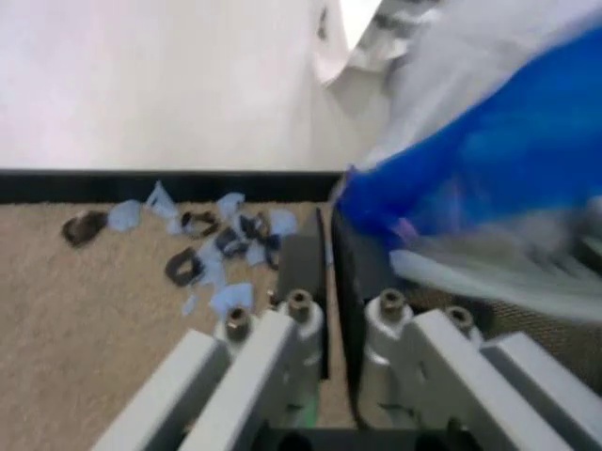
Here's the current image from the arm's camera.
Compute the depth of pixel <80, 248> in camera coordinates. 0.440 meters
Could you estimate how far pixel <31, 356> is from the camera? 0.345 meters
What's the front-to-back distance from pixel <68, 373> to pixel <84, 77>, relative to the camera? 0.092 meters
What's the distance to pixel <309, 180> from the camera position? 0.547 meters
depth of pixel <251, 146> 0.508 meters
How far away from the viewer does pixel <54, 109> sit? 0.442 meters
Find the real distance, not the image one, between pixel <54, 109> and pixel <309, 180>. 0.403 meters
